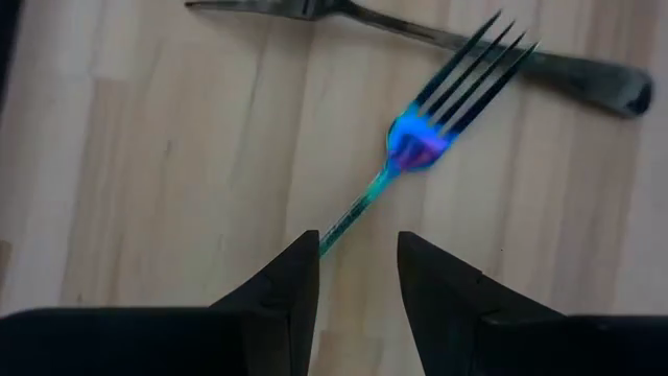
- Dragging the mouse pointer from the blue fork @ (421, 140) to the grey fork @ (611, 85) in this image, which way would it move, left or right?
= right
- If the blue fork @ (421, 140) tows the grey fork @ (611, 85) behind it, which way is the pair heading in the image, right or left?
= left
